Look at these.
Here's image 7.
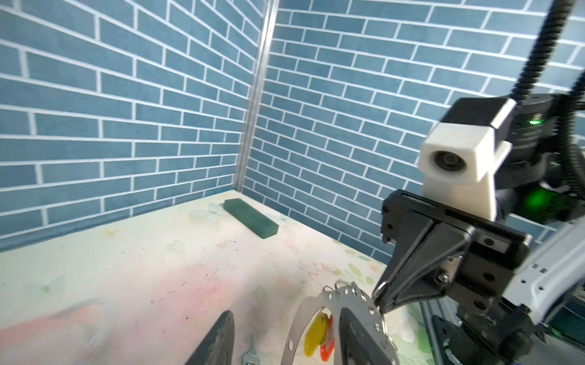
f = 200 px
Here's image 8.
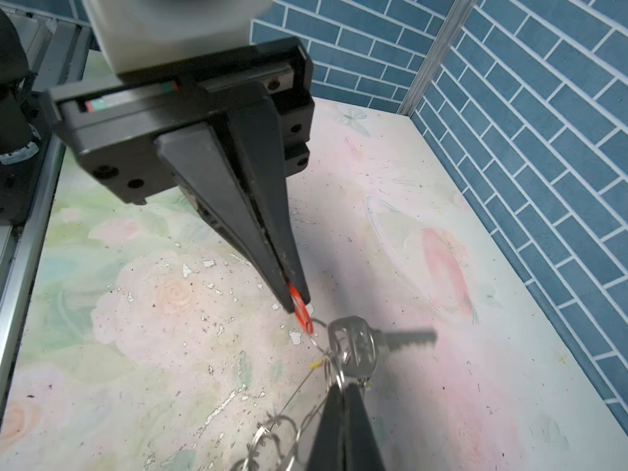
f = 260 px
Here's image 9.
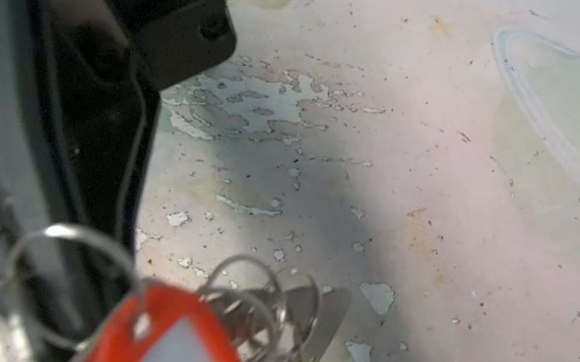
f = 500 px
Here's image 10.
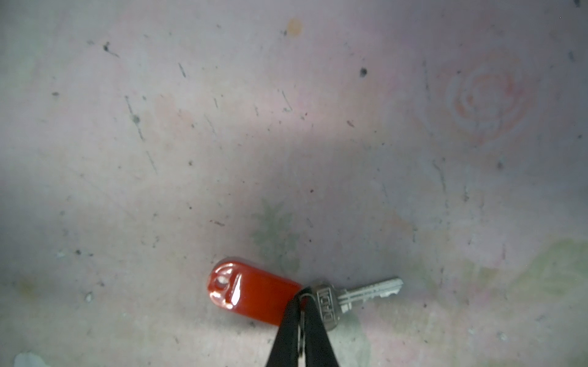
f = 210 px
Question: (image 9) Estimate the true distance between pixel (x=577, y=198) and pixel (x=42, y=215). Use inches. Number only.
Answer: 14

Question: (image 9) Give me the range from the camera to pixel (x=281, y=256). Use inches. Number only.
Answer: 12

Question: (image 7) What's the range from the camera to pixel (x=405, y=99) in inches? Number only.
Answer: 23

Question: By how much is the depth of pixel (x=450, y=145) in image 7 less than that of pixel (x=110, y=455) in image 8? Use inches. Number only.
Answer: 4

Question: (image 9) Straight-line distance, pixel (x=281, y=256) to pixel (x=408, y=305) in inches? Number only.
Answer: 3

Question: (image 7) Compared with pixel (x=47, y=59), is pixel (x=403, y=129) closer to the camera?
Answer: No.

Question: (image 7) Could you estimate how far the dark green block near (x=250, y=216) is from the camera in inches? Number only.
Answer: 24

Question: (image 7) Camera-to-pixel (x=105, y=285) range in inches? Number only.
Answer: 13

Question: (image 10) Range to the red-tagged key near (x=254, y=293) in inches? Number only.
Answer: 4

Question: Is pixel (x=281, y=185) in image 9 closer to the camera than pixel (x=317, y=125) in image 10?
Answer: No.

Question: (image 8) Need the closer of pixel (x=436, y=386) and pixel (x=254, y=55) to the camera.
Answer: pixel (x=254, y=55)

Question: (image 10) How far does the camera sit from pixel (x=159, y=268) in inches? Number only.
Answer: 4

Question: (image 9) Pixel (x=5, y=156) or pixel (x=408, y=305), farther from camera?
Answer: pixel (x=408, y=305)

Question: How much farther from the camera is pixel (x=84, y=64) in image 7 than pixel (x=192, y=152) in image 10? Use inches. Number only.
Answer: 11

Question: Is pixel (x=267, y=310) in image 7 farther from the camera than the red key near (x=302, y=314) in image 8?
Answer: Yes.

